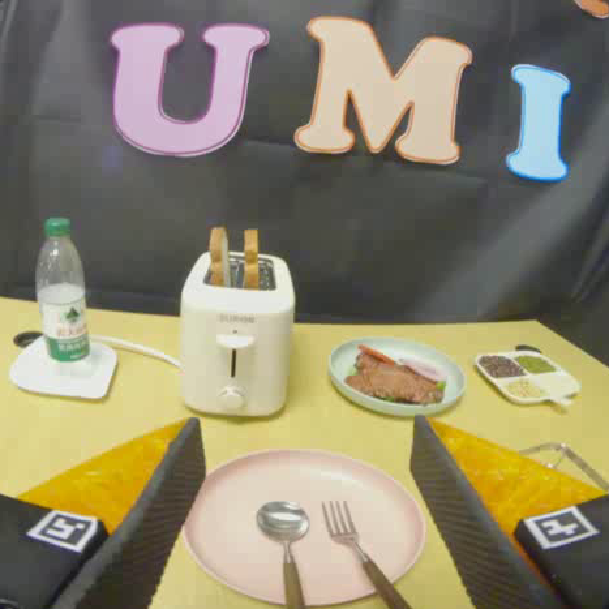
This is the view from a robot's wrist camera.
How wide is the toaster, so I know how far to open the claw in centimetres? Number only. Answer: 11.5
